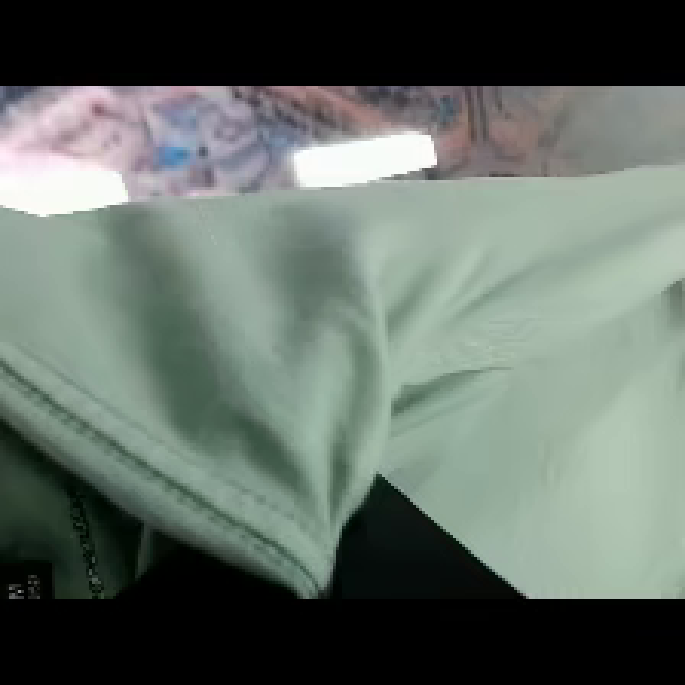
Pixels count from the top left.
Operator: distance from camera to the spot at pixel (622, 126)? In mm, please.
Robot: around 518 millimetres
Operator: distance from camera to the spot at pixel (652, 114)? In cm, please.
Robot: around 56.2 centimetres
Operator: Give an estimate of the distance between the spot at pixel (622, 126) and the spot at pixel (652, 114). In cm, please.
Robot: around 6.4 centimetres
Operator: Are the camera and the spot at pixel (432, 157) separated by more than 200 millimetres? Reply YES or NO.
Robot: YES
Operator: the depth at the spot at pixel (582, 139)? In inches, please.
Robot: around 18.5 inches
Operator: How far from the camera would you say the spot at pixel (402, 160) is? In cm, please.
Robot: around 33.3 centimetres
